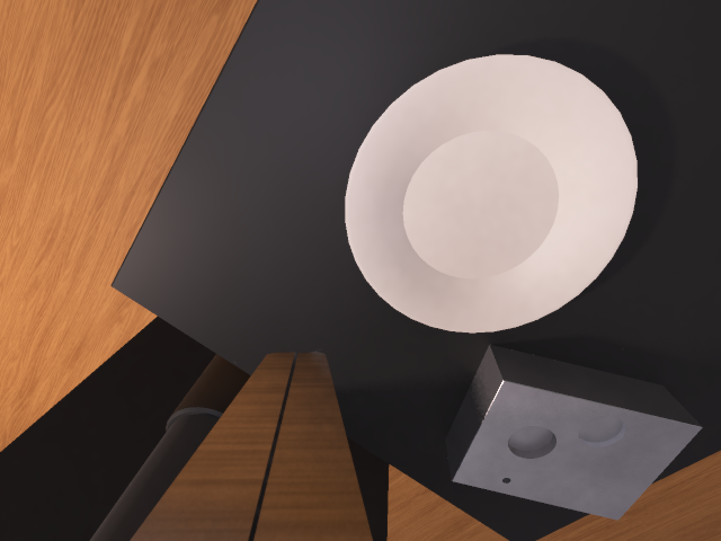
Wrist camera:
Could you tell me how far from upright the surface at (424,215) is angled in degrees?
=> Approx. 90 degrees.
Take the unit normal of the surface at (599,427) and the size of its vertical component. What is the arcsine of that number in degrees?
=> Approx. 90 degrees.
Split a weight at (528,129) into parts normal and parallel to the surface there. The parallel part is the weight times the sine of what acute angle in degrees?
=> Approx. 23 degrees.
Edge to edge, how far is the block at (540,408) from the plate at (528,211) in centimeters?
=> Approx. 2.5 centimeters.
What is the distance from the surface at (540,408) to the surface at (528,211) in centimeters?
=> Approx. 14.8 centimeters.
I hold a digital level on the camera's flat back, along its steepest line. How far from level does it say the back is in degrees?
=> Approx. 25 degrees.
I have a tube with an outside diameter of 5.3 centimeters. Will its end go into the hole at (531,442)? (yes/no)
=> No.
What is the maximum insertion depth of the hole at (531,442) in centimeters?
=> Approx. 0.7 centimeters.
